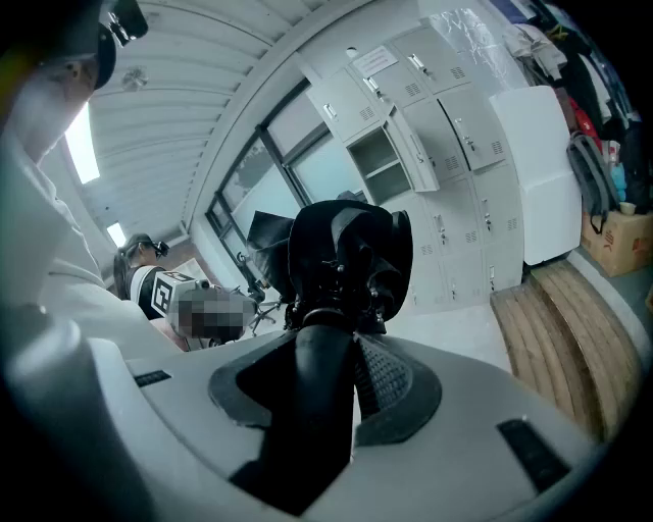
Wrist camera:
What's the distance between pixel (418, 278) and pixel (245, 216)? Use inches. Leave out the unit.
110.6

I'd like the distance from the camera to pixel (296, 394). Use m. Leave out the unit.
0.070

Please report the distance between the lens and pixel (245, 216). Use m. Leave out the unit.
2.563

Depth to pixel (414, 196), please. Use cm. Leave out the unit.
79.0

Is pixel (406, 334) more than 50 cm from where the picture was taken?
Yes

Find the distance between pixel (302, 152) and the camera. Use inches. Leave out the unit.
63.6

